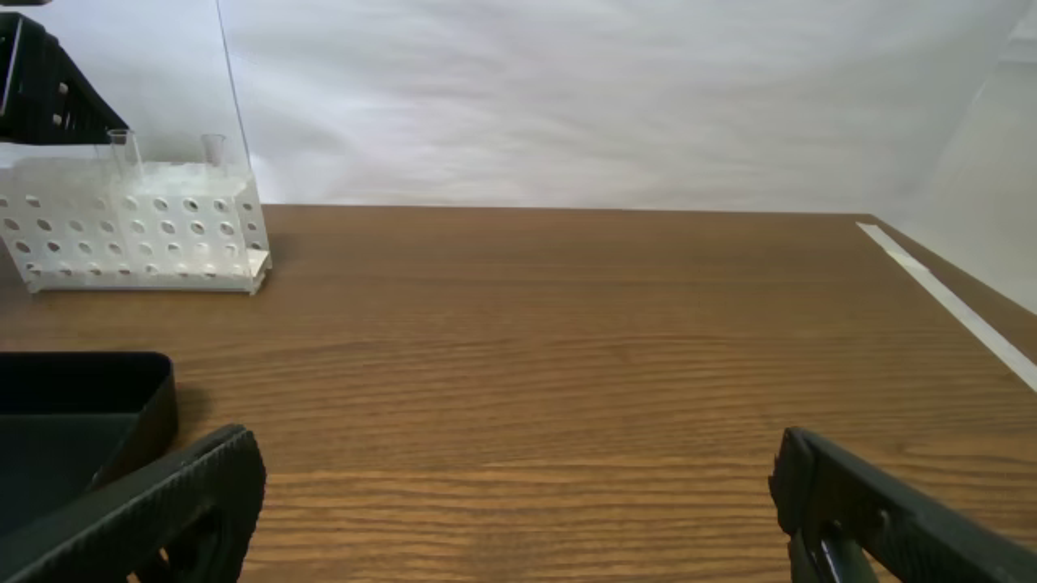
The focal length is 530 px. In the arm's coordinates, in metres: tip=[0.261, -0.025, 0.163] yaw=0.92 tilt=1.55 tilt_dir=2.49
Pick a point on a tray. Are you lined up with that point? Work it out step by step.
Tray: pixel (81, 404)
Where the gripper would land if lowered vertically: below the picture
Error right in the picture ~ -0.258 m
Error up in the picture ~ 0.168 m
Picture right, in the arm's axes = (cos(yaw), sin(yaw)) = (cos(0.92), sin(0.92)) = (0.606, 0.796)
Picture up, in the arm's axes = (-sin(yaw), cos(yaw)) = (-0.796, 0.606)
Move = error right * picture right + error up * picture up = -0.258 * (0.606, 0.796) + 0.168 * (-0.796, 0.606) = (-0.290, -0.104) m
Target = tip + move = (0.261, -0.025) + (-0.290, -0.104) = (-0.029, -0.129) m
Distance to move = sqrt((-0.290)**2 + (-0.104)**2) = 0.308 m
Lined up (within 0.02 m)? 0.308 >= 0.02, so no
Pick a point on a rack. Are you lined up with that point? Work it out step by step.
Rack: pixel (140, 240)
Where the gripper would land if lowered vertically: below the picture
Error right in the picture ~ -0.299 m
Error up in the picture ~ 0.309 m
Picture right, in the arm's axes = (cos(yaw), sin(yaw)) = (cos(0.92), sin(0.92)) = (0.606, 0.796)
Picture up, in the arm's axes = (-sin(yaw), cos(yaw)) = (-0.796, 0.606)
Move = error right * picture right + error up * picture up = -0.299 * (0.606, 0.796) + 0.309 * (-0.796, 0.606) = (-0.427, -0.051) m
Target = tip + move = (0.261, -0.025) + (-0.427, -0.051) = (-0.166, -0.076) m
Distance to move = sqrt((-0.427)**2 + (-0.051)**2) = 0.430 m
Lined up (within 0.02 m)? 0.430 >= 0.02, so no
